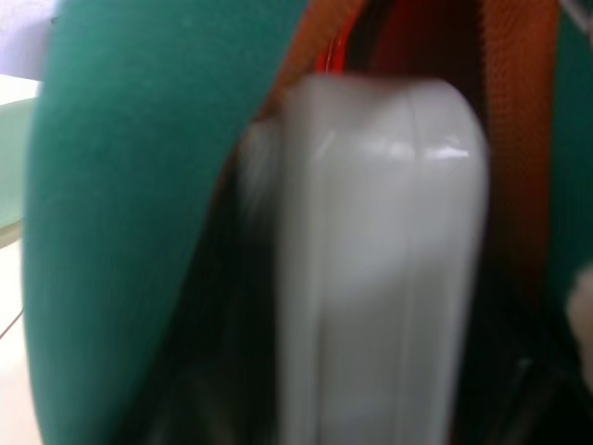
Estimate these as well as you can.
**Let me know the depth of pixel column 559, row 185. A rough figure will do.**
6 centimetres

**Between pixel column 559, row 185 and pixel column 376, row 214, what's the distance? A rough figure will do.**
3 centimetres

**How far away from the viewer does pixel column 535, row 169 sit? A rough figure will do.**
6 centimetres

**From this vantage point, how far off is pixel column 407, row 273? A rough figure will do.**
5 centimetres

